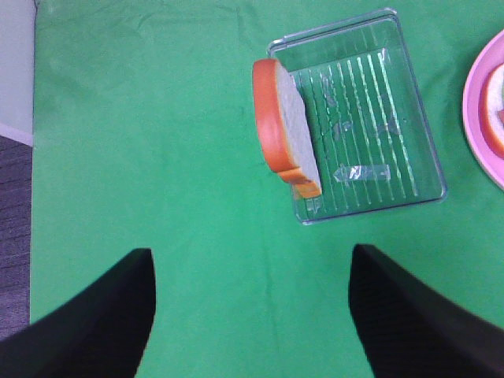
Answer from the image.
**What is the Euclidean distance from the gripper fingertips to the plate near <491, 57>? A rough figure will do.**
approximately 374 mm

